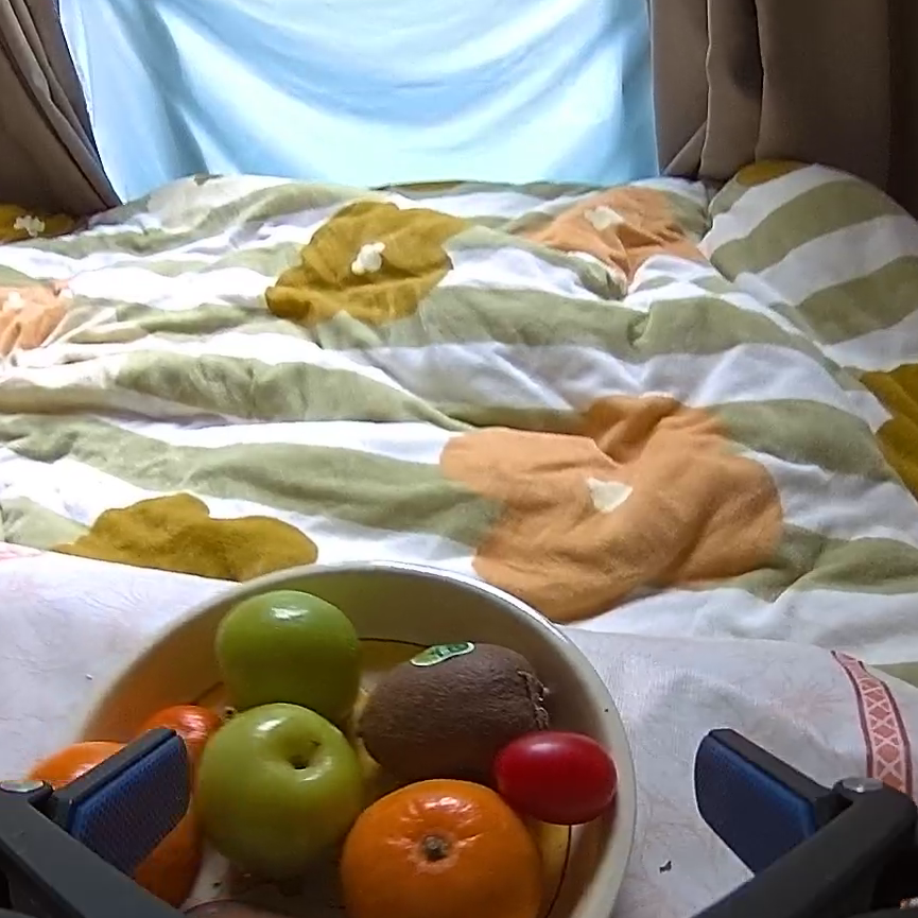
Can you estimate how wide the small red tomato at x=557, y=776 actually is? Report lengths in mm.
36 mm
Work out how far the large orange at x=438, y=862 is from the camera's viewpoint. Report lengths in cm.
20.3 cm
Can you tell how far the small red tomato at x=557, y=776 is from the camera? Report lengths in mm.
220 mm
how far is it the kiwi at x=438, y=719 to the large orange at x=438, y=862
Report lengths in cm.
5.4 cm
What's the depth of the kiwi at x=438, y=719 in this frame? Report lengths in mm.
247 mm
